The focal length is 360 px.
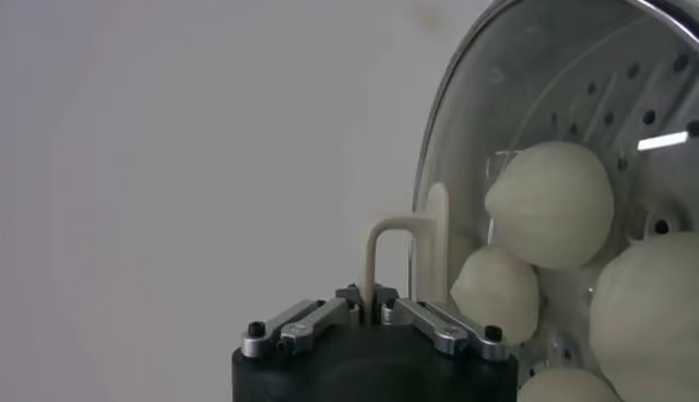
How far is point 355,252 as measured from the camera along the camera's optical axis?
21.31 inches

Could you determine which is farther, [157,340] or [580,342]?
[157,340]

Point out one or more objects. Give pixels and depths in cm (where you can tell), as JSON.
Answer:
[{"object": "steamed baozi", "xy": [548, 205], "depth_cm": 18.1}, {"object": "cover", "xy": [524, 89]}]

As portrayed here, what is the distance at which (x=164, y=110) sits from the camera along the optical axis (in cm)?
50.5

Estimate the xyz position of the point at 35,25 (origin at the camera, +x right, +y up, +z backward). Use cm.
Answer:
(-42.6, 23.8, -48.1)

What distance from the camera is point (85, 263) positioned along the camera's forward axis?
0.497 metres

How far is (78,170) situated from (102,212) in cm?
6.5

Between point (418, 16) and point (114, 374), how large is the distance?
2.244 feet

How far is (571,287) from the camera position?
221 millimetres

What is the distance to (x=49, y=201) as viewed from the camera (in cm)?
49.1

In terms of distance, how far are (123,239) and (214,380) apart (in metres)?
0.243

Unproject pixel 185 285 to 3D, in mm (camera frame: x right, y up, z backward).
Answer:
(-243, -121, -524)

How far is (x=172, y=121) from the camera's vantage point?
0.507 metres

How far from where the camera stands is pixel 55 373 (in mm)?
502

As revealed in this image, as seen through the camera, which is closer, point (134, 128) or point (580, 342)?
point (580, 342)

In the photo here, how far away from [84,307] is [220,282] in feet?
0.608

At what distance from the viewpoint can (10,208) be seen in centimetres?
48.9
